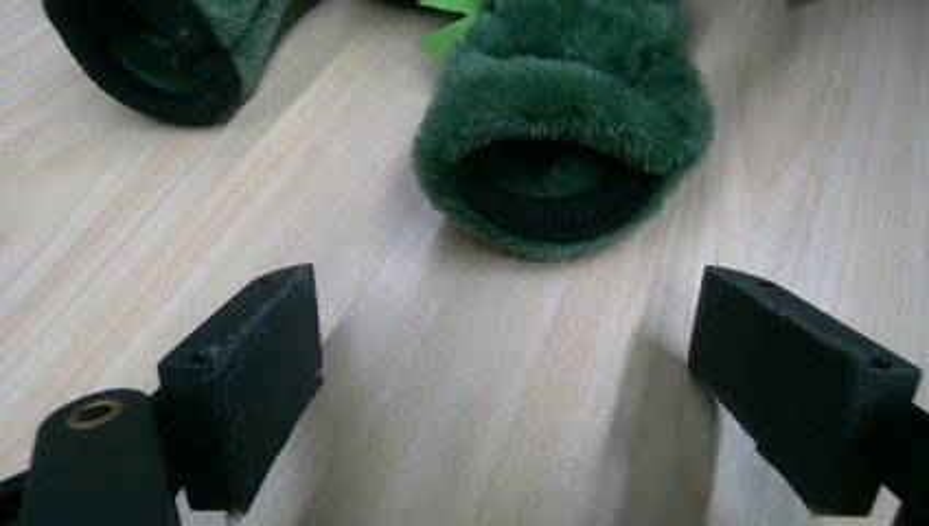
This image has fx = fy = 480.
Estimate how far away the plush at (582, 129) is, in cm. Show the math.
True size ≈ 6.3 cm
Opposite edges: (419, 129), (713, 129)
Size in the image = 713 - 419 = 294 px
Depth = focal length * true size / size in the image = 480 * 6.3 / 294 = 10.3 cm
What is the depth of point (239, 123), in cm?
13.5
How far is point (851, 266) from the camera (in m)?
0.11
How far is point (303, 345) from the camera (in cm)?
8.2
